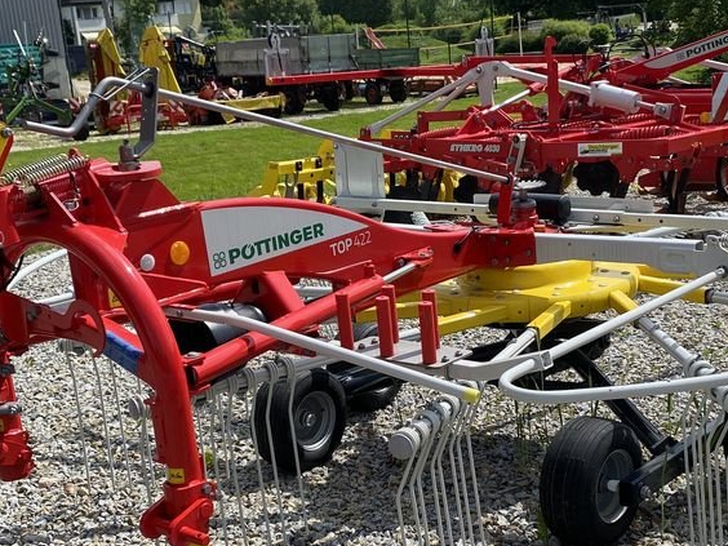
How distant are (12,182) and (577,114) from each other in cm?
877

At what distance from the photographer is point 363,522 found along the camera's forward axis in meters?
4.54

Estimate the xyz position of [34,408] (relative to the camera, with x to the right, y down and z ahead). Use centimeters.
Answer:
(-184, 77, 633)

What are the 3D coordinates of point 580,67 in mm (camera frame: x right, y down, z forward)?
(2272, -2141, 11565)

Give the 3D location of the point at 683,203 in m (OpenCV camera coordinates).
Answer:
(3.02, -0.66, 10.27)

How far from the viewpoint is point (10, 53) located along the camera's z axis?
92.6ft

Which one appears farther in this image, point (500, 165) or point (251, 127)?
point (251, 127)

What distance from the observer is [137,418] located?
5.75 meters

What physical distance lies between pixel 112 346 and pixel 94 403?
3077mm

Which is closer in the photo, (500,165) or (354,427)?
(354,427)

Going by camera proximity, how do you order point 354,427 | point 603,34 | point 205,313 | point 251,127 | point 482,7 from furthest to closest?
point 482,7
point 603,34
point 251,127
point 354,427
point 205,313

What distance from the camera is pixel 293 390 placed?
4.42 metres

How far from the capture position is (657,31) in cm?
2584

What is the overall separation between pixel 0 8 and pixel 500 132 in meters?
27.7

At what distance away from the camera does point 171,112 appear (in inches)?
929

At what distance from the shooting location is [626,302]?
4.31 metres

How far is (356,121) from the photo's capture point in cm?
2216

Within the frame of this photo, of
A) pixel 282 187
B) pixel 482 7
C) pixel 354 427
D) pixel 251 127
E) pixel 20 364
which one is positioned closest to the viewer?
pixel 354 427

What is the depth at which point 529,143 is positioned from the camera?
31.5 ft

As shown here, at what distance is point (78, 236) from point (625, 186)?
24.1ft

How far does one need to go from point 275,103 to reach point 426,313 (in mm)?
22487

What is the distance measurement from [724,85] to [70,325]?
7.94m

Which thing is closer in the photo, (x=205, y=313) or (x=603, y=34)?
(x=205, y=313)
